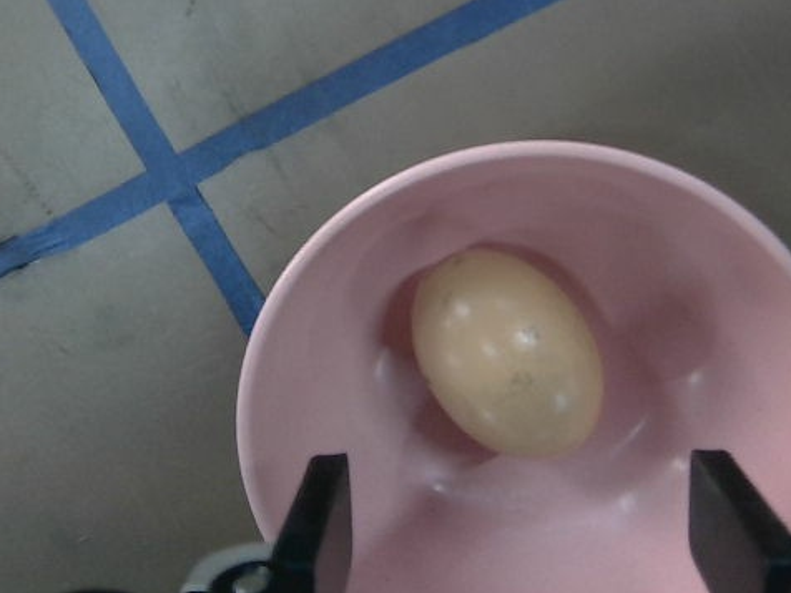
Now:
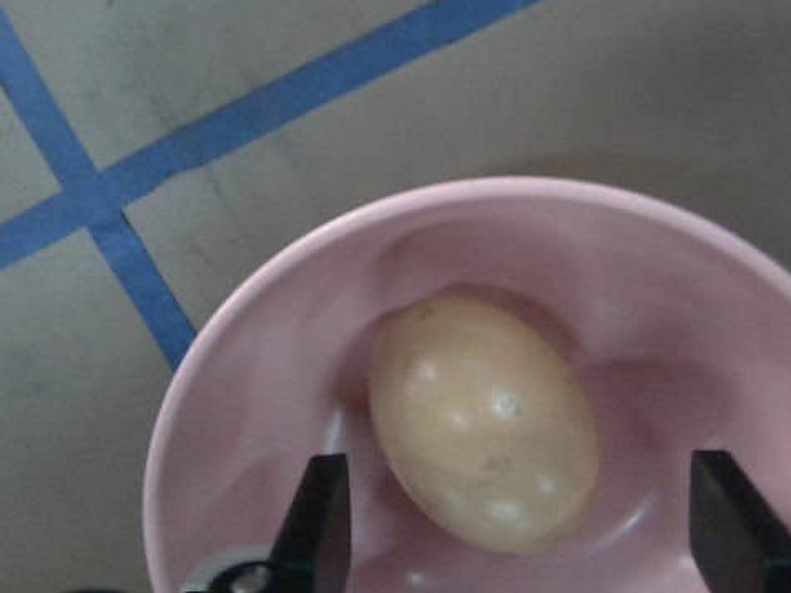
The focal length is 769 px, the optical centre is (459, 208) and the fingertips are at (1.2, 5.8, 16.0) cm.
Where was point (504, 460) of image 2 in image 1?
[526, 376]
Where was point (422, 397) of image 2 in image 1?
[458, 329]
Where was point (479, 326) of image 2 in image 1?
[503, 272]
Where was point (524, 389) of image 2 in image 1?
[541, 321]
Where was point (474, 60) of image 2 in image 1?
[494, 55]
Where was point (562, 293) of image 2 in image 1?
[572, 244]
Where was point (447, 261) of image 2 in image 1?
[476, 219]
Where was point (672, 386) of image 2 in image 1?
[664, 326]
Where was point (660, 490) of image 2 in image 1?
[657, 413]
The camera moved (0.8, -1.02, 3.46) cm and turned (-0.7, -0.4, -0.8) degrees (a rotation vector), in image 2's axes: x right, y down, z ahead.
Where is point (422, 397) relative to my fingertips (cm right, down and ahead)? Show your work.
Match in image 1: (458, 329)
Lens distortion: small
Corrected for the turn = (458, 329) rotated by (0.7, 0.4, 0.8) degrees = (462, 319)
Shift in y = 319 - 397 = -78 px
Pixels from centre = 319 - 208 = 111 px
Depth = (focal length · move down - pixels from centre · move ahead) / shift = (769 · (-1.02) - 111 · 3.46) / (-78) = (-784.38 - 384.06) / (-78) = -1168.44 / (-78) = 15.0 cm
Right of the camera = (x - centre x) · depth / focal length = (422 - 459) · 15.0 / 769 = -0.7 cm
Down from the camera = (y - centre y) · depth / focal length = (397 - 208) · 15.0 / 769 = 3.7 cm
Offset = (right, down, depth) - fingertips = (-0.7, 3.7, 15.0) - (1.2, 5.8, 16.0) = (-1.9, -2.1, -1.0) cm
Between the fingers? no
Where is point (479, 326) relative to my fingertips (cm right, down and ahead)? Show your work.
Match in image 1: (503, 272)
Lens distortion: small
Corrected for the turn = (503, 272) rotated by (0.7, 0.4, 0.8) degrees = (508, 263)
Shift in y = 263 - 326 = -63 px
Pixels from centre = 263 - 208 = 55 px
Depth = (focal length · move down - pixels from centre · move ahead) / shift = (769 · (-1.02) - 55 · 3.46) / (-63) = (-784.38 - 190.3) / (-63) = -974.68 / (-63) = 15.5 cm
Right of the camera = (x - centre x) · depth / focal length = (479 - 459) · 15.5 / 769 = 0.4 cm
Down from the camera = (y - centre y) · depth / focal length = (326 - 208) · 15.5 / 769 = 2.4 cm
Offset = (right, down, depth) - fingertips = (0.4, 2.4, 15.5) - (1.2, 5.8, 16.0) = (-0.8, -3.4, -0.5) cm
Between the fingers? no
